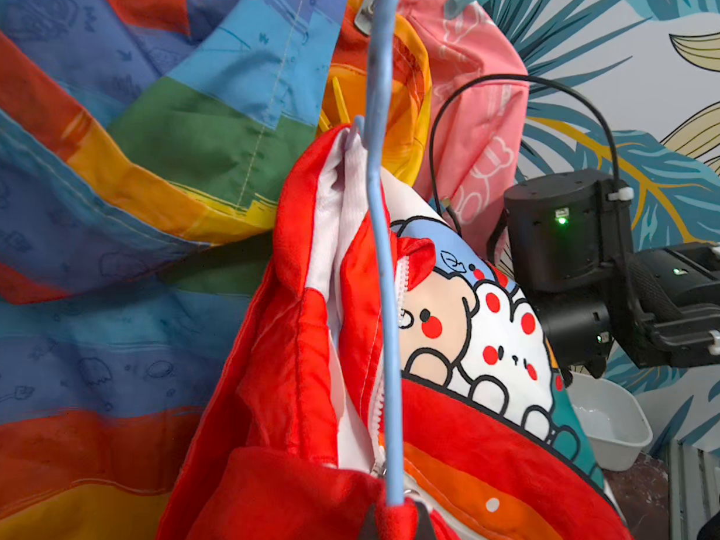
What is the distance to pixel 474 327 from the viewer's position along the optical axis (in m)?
0.194

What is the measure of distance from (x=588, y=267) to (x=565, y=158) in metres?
0.466

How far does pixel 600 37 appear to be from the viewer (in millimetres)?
563

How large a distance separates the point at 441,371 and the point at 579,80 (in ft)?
1.964

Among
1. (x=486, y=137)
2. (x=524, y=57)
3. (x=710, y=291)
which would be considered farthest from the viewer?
(x=524, y=57)

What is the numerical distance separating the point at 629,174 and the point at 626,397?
1.185 ft

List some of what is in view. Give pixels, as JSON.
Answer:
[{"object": "red jacket", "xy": [297, 370]}]

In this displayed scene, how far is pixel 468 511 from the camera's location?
0.178m

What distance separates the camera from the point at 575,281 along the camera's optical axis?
0.790ft

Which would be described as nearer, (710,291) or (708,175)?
(710,291)

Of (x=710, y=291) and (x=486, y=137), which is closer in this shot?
(x=710, y=291)

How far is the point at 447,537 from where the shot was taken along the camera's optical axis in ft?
0.274

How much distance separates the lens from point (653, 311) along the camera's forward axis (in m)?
0.236

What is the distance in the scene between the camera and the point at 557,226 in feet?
0.764

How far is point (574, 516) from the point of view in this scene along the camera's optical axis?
0.171 m

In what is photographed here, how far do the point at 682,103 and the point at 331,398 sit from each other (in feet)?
2.176

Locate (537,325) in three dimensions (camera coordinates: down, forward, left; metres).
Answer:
(0.029, 0.209, -0.099)

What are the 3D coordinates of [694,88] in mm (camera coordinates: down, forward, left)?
(-232, 509, -458)
